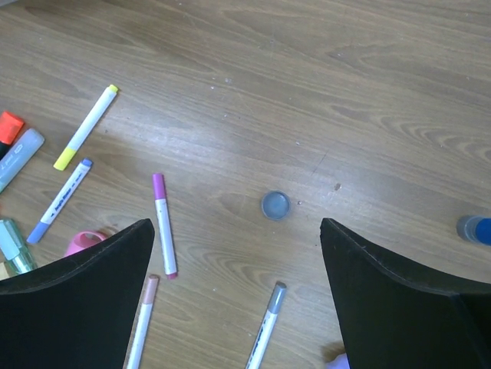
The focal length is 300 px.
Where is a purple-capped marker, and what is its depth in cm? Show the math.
Pixel: (82, 168)
Edge pixels: (31, 242), (89, 159)
Span in the image = √((89 - 31)² + (242 - 159)²) = 101 px
Actual span ≈ 12.3 cm
Depth = focal length × actual span / span in the image = 300 × 12.3 / 101 = 36.5 cm
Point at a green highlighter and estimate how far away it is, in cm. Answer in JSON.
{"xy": [21, 263], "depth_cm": 35.7}
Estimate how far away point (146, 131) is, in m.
0.36
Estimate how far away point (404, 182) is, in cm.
33.5
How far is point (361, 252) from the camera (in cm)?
9.8
